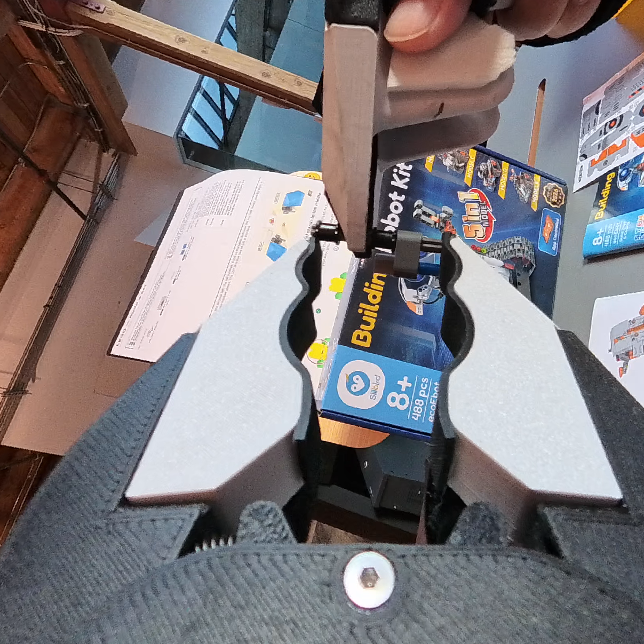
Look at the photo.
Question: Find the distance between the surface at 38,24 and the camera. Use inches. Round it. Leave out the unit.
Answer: 121

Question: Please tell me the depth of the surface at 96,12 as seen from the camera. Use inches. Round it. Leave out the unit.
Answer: 117

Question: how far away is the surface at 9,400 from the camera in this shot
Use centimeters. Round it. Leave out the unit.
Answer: 416

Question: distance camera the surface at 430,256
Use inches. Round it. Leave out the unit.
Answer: 15

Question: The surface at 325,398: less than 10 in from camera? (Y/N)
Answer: N.

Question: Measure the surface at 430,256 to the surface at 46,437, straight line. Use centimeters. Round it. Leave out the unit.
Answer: 483

